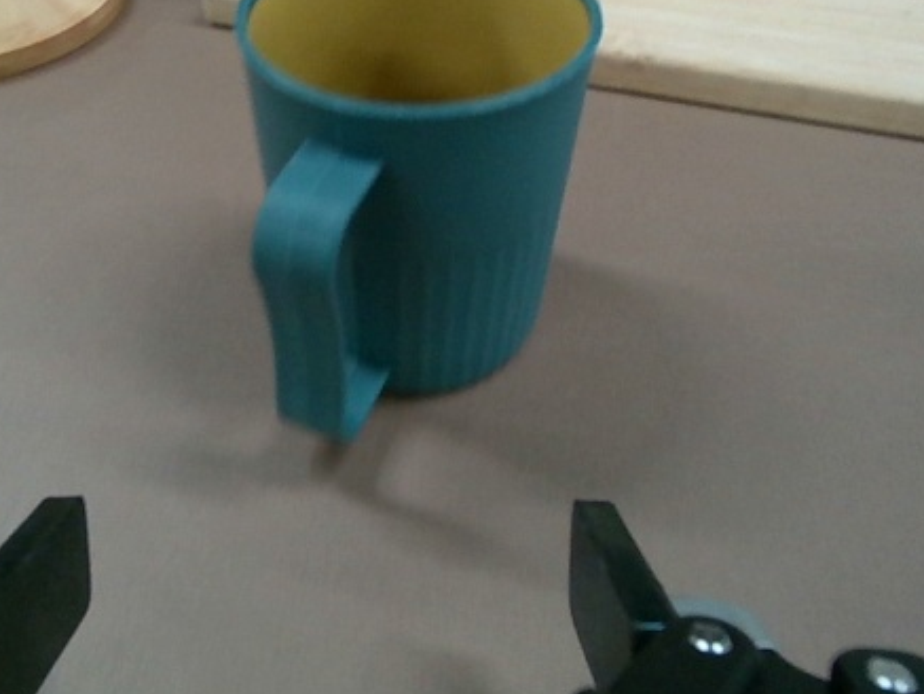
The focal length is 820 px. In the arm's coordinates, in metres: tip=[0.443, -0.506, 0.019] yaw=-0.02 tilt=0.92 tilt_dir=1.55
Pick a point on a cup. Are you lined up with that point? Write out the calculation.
Cup: pixel (419, 60)
Where the gripper would land, going straight down: (336, 606)
Offset right in the picture ≈ 0.022 m
Offset up in the picture ≈ 0.125 m
Picture right, in the arm's axes = (cos(yaw), sin(yaw)) = (cos(-0.02), sin(-0.02)) = (1.000, -0.020)
Picture up, in the arm's axes = (-sin(yaw), cos(yaw)) = (0.020, 1.000)
Move = offset right · picture right + offset up · picture up = 0.022 · (1.000, -0.020) + 0.125 · (0.020, 1.000) = (0.024, 0.125) m
New position = tip + move = (0.443, -0.506) + (0.024, 0.125) = (0.467, -0.381) m
Distance to move = √(0.024² + 0.125²) = 0.127 m
Lined up (within 0.02 m)? 0.127 ≥ 0.02, so no
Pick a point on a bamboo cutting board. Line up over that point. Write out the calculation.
Bamboo cutting board: pixel (870, 37)
Where the gripper would land, going straight down: (336, 606)
Offset right in the picture ≈ 0.211 m
Offset up in the picture ≈ 0.218 m
Picture right, in the arm's axes = (cos(yaw), sin(yaw)) = (cos(-0.02), sin(-0.02)) = (1.000, -0.020)
Picture up, in the arm's axes = (-sin(yaw), cos(yaw)) = (0.020, 1.000)
Move = offset right · picture right + offset up · picture up = 0.211 · (1.000, -0.020) + 0.218 · (0.020, 1.000) = (0.215, 0.214) m
New position = tip + move = (0.443, -0.506) + (0.215, 0.214) = (0.658, -0.292) m
Distance to move = √(0.215² + 0.214²) = 0.303 m
Lined up already (within 0.02 m)? 0.303 ≥ 0.02, so no
